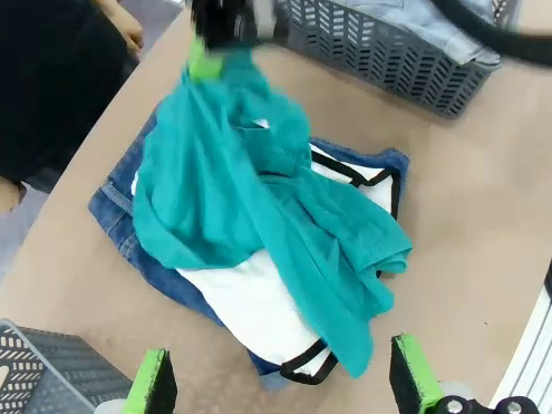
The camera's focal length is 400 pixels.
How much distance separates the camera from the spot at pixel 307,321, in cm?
Approx. 34.0 centimetres
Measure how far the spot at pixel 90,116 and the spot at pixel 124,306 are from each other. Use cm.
Approx. 35.5 centimetres
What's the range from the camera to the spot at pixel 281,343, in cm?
Approx. 33.8 centimetres
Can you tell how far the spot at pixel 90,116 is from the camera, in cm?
Approx. 61.9 centimetres
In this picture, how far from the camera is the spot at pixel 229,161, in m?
Approx. 0.351 metres
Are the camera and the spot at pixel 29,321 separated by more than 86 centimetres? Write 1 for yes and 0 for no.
0
